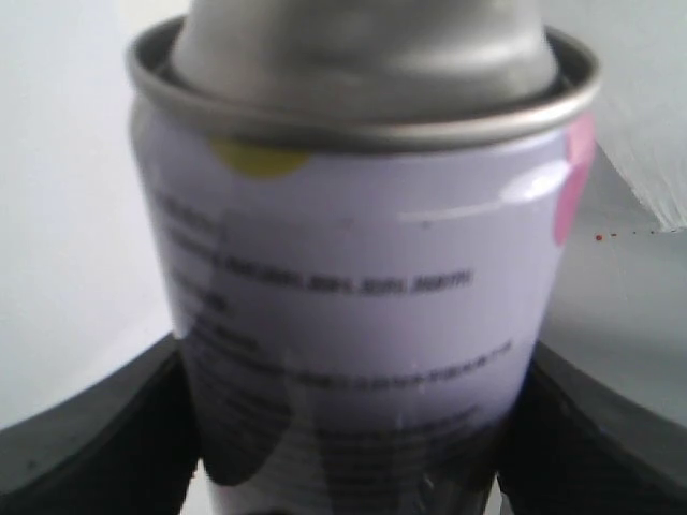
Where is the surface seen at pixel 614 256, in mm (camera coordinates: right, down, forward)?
(418, 29, 820)

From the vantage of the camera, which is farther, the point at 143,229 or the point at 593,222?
the point at 593,222

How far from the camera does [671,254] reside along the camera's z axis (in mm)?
785

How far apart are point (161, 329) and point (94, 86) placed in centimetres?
10.6

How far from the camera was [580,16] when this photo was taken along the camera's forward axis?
0.663 meters

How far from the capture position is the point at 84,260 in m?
0.205

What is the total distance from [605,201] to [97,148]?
0.744 metres

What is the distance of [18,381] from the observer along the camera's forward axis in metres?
0.179

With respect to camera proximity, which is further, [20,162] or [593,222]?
[593,222]

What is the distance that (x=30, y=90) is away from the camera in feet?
0.635

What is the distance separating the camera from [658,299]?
825 mm

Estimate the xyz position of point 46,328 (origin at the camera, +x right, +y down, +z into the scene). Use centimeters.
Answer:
(-10.5, 3.2, 19.0)

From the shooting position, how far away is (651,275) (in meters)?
0.812

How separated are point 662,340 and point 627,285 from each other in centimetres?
11.0

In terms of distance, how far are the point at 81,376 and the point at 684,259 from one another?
2.738 ft

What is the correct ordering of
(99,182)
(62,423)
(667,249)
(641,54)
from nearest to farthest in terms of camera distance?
1. (62,423)
2. (99,182)
3. (641,54)
4. (667,249)

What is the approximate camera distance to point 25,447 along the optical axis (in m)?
0.069

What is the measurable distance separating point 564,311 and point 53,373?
0.856 metres

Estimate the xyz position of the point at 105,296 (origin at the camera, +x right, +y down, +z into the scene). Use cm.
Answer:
(-9.4, 2.3, 21.2)

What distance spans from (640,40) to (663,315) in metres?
0.426

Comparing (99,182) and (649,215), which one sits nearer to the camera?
(99,182)

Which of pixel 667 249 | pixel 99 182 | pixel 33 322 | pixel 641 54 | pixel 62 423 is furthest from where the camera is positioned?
pixel 667 249

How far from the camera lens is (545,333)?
3.049 feet
